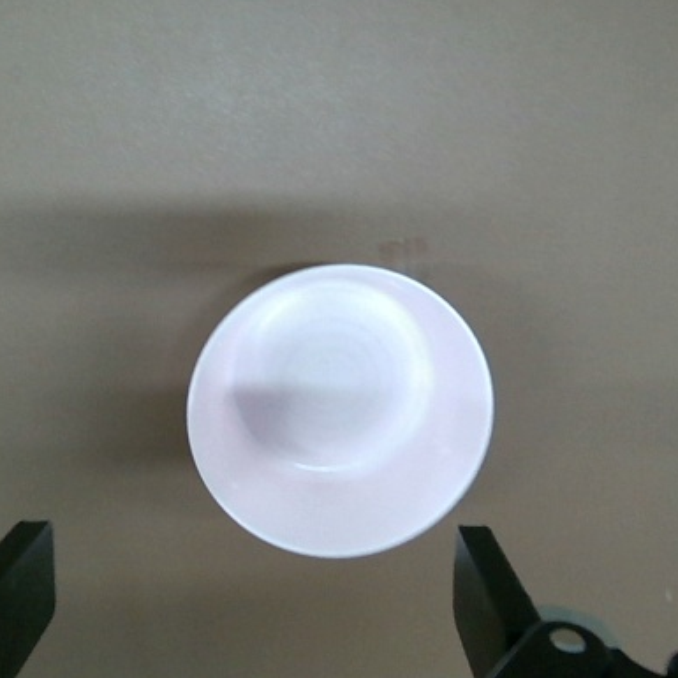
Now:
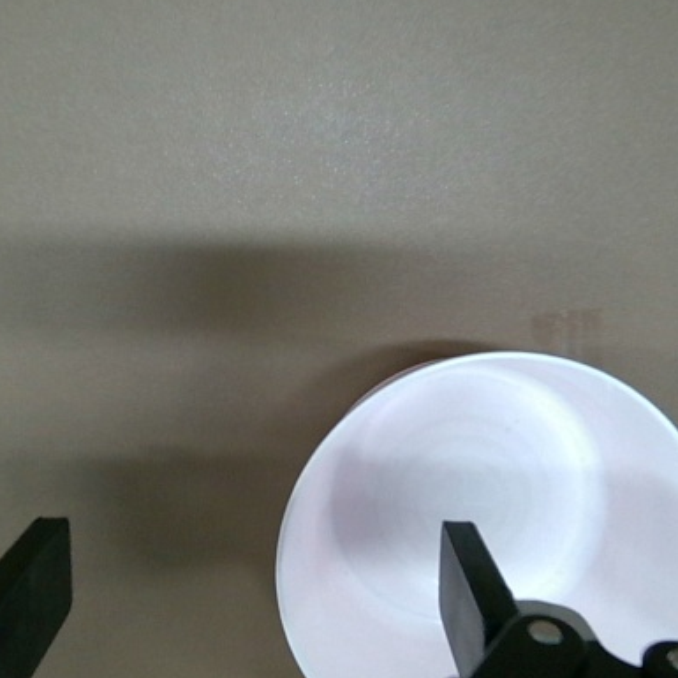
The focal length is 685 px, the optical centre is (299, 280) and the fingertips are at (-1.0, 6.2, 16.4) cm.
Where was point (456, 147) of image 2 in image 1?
[317, 118]
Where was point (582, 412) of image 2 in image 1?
[410, 311]
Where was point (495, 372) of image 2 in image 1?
[350, 284]
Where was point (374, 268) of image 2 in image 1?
[258, 211]
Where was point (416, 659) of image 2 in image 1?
[305, 496]
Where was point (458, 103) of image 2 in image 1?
[318, 85]
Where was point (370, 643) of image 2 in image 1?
[266, 483]
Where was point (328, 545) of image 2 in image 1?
[232, 414]
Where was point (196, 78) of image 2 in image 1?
[119, 69]
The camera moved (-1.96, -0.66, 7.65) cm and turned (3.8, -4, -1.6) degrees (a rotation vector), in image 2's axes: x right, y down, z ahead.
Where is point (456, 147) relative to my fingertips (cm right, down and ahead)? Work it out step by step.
Same point in image 1: (317, 118)
Lens distortion: small
Corrected for the turn = (317, 118) rotated by (-3.8, 4, 1.6) degrees = (368, 166)
Shift in x = 368 - 456 = -88 px
Pixels from centre = 368 - 299 = 69 px
Depth = (focal length · move right - pixels from centre · move ahead) / shift = (685 · (-1.96) - 69 · 7.65) / (-88) = (-1342.6 - 527.85) / (-88) = -1870.45 / (-88) = 21.3 cm
Right of the camera = (x - centre x) · depth / focal length = (456 - 299) · 21.3 / 685 = 4.9 cm
Down from the camera = (y - centre y) · depth / focal length = (147 - 280) · 21.3 / 685 = -4.1 cm
From the fingertips = (right, down, depth) - fingertips = (4.9, -4.1, 21.3) - (-1.0, 6.2, 16.4) = (5.9, -10.3, 4.9) cm
Between the fingers? no
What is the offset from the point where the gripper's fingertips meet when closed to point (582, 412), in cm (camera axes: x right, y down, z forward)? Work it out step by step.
Same point in image 1: (410, 311)
Lens distortion: small
Corrected for the turn = (410, 311) rotated by (-3.8, 4, 1.6) degrees = (459, 361)
Shift in x = 459 - 582 = -123 px
Pixels from centre = 459 - 299 = 160 px
Depth = (focal length · move right - pixels from centre · move ahead) / shift = (685 · (-1.96) - 160 · 7.65) / (-123) = (-1342.6 - 1224) / (-123) = -2566.6 / (-123) = 20.9 cm
Right of the camera = (x - centre x) · depth / focal length = (582 - 299) · 20.9 / 685 = 8.6 cm
Down from the camera = (y - centre y) · depth / focal length = (412 - 280) · 20.9 / 685 = 4.0 cm
From the fingertips = (right, down, depth) - fingertips = (8.6, 4.0, 20.9) - (-1.0, 6.2, 16.4) = (9.6, -2.2, 4.5) cm
Between the fingers? no
